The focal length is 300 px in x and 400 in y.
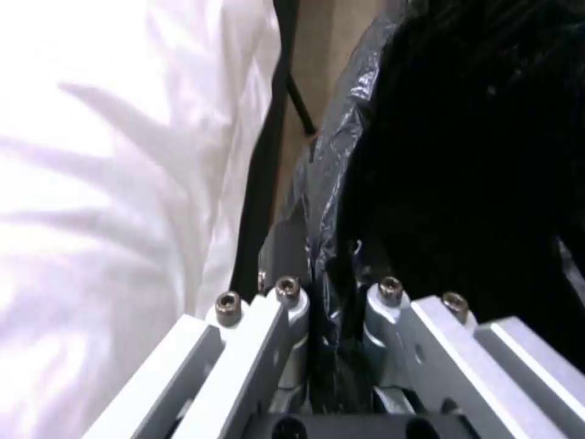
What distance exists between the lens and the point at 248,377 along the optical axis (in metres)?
0.066

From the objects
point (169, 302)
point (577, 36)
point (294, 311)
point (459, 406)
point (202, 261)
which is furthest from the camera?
point (202, 261)

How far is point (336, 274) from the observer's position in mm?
96

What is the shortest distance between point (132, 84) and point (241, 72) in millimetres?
142

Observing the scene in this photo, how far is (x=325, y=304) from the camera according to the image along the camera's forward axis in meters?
0.095

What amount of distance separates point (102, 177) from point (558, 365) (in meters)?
0.229

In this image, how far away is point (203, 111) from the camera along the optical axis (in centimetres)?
28.4

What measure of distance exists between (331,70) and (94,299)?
0.856 m

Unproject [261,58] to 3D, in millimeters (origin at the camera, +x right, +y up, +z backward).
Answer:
(-38, 154, -384)

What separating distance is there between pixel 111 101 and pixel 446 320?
0.227 m

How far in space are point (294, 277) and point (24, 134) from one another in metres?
0.176

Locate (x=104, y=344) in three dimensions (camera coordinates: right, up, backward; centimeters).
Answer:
(-11.4, -5.8, -18.1)

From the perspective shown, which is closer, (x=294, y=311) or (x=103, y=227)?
(x=294, y=311)

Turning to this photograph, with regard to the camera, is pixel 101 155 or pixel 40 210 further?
pixel 101 155

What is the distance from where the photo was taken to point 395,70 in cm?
12.9

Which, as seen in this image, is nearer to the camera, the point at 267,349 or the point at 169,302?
the point at 267,349

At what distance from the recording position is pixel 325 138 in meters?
0.118

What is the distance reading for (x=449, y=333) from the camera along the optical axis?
0.238 ft

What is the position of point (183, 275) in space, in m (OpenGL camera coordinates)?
(-0.089, -0.036, -0.247)

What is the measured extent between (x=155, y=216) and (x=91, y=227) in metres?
0.047

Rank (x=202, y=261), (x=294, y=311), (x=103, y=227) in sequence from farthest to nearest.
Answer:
1. (x=202, y=261)
2. (x=103, y=227)
3. (x=294, y=311)

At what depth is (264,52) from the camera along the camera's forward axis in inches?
15.43

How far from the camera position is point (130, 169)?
21.2 cm
